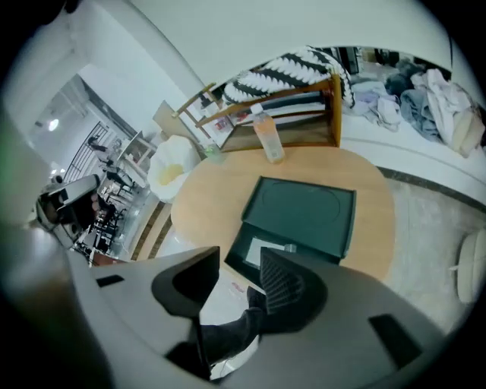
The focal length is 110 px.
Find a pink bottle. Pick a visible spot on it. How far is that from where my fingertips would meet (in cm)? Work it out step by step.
Where the fingertips would meet: at (233, 247), depth ≈ 10.7 cm
Pink bottle: at (268, 137), depth ≈ 33.1 cm
Forward = object depth - fingertip depth = 33.1 - 10.7 = 22.4 cm
Right of the fingertips ≈ 9.3 cm
Down from the fingertips ≈ -22.7 cm
Straight-line distance = √(forward² + right² + down²) = √(22.4² + 9.3² + (-22.7)²) = 33.2 cm
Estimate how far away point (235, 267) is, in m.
0.279
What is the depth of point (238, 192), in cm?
45.7
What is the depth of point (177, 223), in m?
0.564
